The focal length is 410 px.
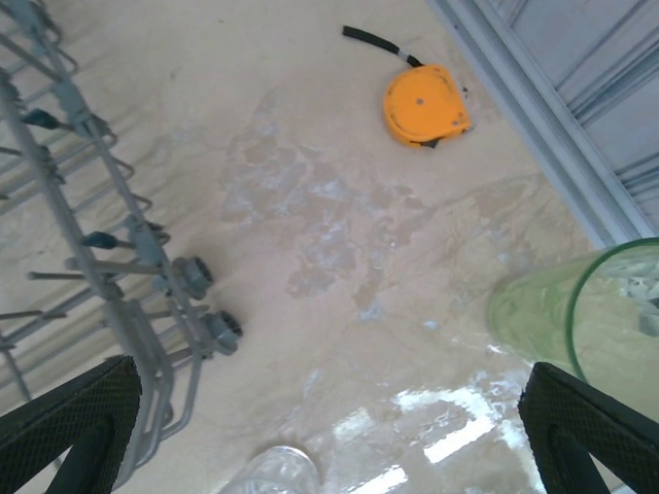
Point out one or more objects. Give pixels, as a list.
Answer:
- pale green cup (577,319)

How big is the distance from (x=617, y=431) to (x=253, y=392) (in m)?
0.280

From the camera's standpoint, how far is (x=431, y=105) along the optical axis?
1.012 feet

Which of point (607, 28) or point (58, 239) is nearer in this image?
point (607, 28)

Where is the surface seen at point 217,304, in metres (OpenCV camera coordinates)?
(-0.087, 0.047, 0.321)

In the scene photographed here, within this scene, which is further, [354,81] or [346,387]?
[354,81]

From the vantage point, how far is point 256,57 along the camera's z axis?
0.345 m

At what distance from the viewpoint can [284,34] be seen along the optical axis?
0.346 metres

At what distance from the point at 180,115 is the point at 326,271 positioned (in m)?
0.182

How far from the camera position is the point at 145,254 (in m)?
0.248

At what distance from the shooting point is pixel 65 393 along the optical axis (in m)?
0.073

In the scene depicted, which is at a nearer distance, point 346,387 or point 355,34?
point 346,387

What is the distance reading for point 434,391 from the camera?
30.4cm

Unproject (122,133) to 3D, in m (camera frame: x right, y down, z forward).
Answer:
(-0.175, -0.095, 0.345)

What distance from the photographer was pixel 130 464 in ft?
0.535

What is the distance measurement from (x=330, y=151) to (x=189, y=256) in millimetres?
142

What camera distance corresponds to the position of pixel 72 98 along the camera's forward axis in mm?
261

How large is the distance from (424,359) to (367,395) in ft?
0.169
